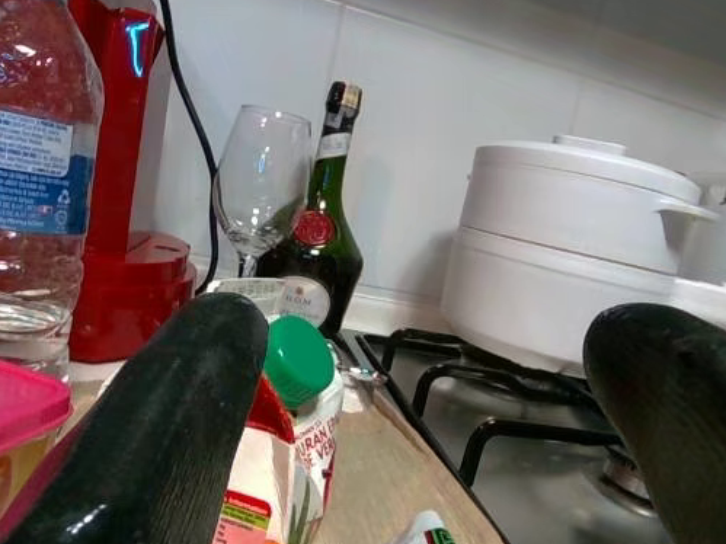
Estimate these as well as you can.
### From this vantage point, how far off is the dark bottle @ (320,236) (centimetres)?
51.7 cm.

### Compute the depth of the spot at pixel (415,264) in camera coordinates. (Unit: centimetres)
65.0 cm.

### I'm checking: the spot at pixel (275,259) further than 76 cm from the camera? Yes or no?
No.

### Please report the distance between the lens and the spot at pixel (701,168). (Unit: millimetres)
715 mm.

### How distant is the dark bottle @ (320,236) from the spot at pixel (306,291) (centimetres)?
5.1 cm.

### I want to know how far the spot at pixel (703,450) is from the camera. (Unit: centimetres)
7.0 cm.

